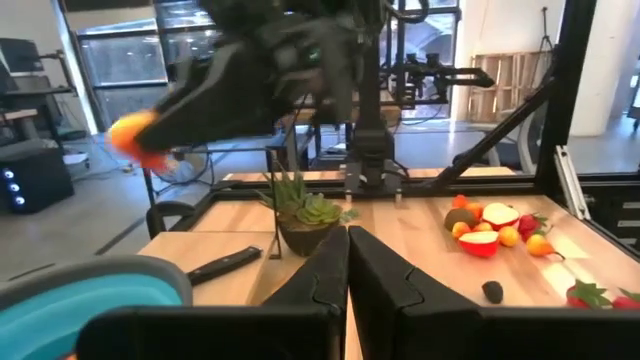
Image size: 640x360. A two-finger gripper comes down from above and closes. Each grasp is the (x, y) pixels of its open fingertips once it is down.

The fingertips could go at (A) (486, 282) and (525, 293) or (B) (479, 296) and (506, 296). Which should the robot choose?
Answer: B

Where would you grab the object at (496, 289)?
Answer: [[472, 290], [511, 301]]

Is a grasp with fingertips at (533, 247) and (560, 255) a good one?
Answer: No

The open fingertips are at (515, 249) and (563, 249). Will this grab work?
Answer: Yes

